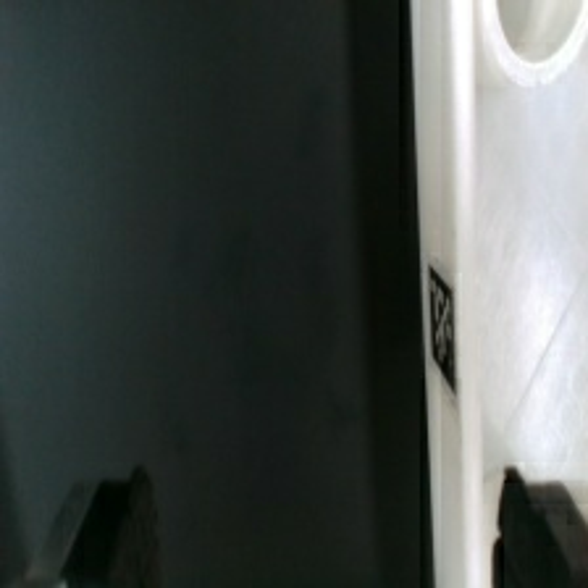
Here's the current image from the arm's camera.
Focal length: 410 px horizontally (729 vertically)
Point 360,484 vs point 219,101, which is nearer the lens?
=> point 219,101
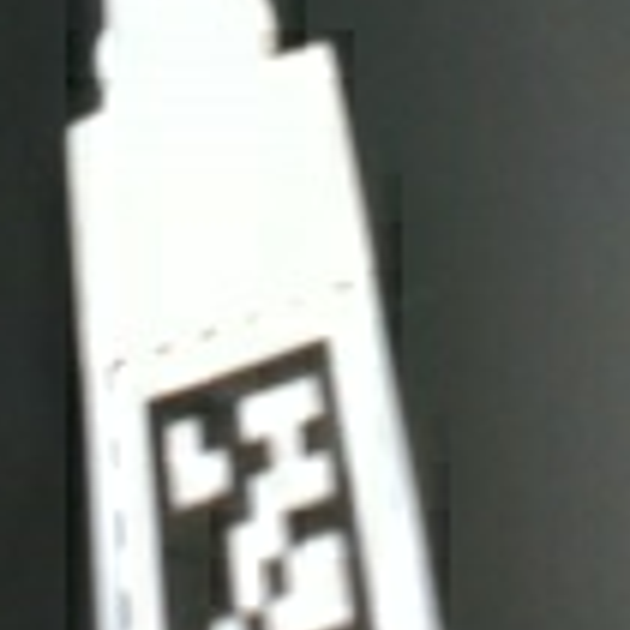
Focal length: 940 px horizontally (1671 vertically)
Point 111,285 vs point 549,423, which is nearer the lens?
=> point 111,285
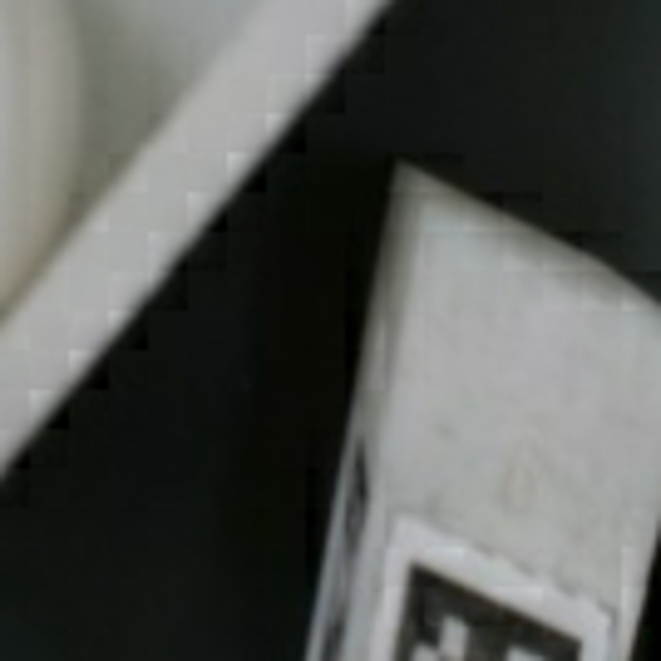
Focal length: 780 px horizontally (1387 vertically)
Point 81,441 vs point 579,402, which is nearer the lens?
=> point 579,402
